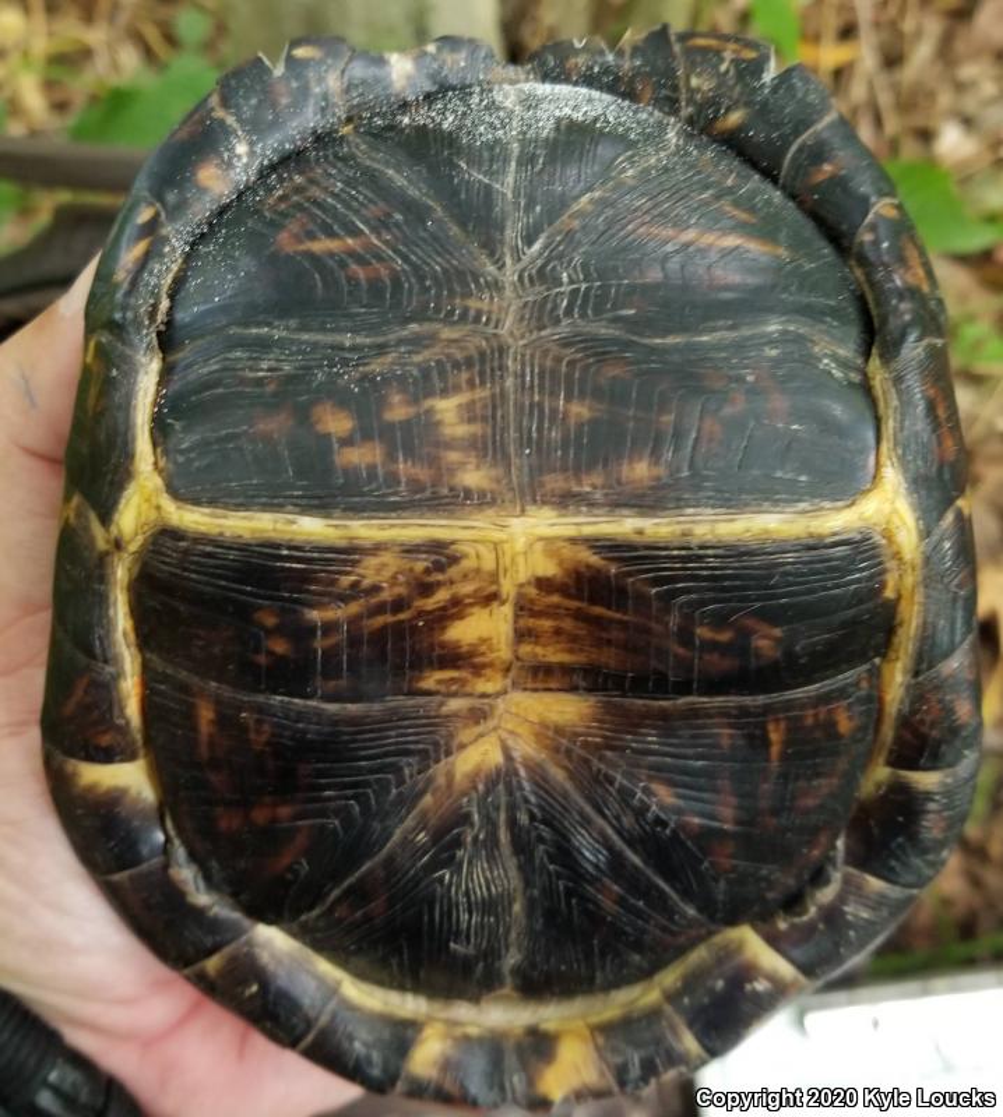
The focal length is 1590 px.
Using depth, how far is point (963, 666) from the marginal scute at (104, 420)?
It comes to 0.122 metres.

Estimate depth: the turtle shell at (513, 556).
It's roughly 0.196 metres from the lens.

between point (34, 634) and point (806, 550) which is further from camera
I'd go with point (34, 634).

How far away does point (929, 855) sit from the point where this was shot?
0.233 metres or so.

